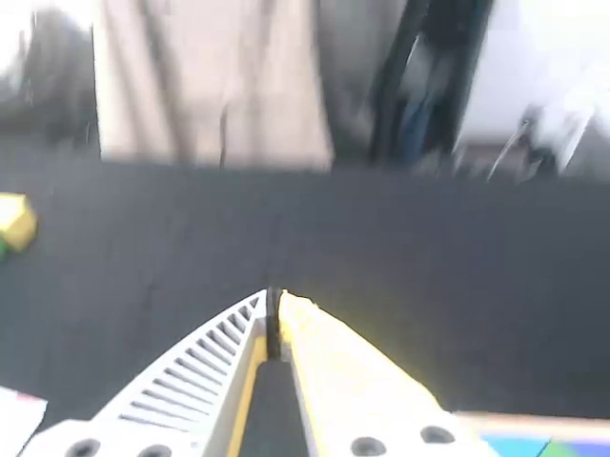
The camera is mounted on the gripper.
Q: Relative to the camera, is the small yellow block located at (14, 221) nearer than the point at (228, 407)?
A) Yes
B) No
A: B
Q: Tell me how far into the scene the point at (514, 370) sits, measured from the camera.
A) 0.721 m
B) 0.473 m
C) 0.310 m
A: C
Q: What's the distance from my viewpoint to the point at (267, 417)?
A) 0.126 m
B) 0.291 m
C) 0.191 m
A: B
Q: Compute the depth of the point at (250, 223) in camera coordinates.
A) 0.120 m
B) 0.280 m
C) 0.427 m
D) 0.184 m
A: C
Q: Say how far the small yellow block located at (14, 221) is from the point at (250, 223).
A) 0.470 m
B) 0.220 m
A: B
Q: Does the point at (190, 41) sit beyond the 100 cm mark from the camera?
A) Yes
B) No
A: B
